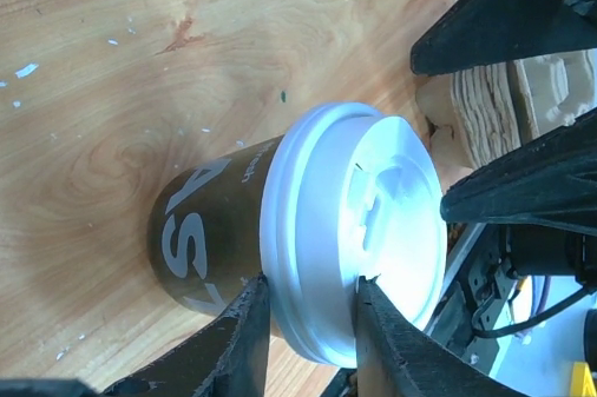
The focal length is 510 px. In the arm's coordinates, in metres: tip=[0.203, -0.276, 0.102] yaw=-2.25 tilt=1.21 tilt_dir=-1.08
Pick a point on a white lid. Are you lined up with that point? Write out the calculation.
White lid: pixel (352, 224)
Where the gripper would land if lowered vertically: (198, 291)
Gap right in the picture: about 0.000 m
Gap up in the picture: about 0.018 m
Picture right, in the arm's axes = (cos(yaw), sin(yaw)) = (cos(-2.25), sin(-2.25)) = (-0.628, -0.778)
Picture up, in the arm's axes = (-sin(yaw), cos(yaw)) = (0.778, -0.628)
Move = gap right * picture right + gap up * picture up = 0.000 * (-0.628, -0.778) + 0.018 * (0.778, -0.628) = (0.014, -0.011) m
New position = tip + move = (0.203, -0.276) + (0.014, -0.011) = (0.217, -0.287) m
Distance to move = sqrt(0.014^2 + (-0.011)^2) = 0.018 m
Lined up (within 0.02 m)? 0.018 < 0.02, so yes
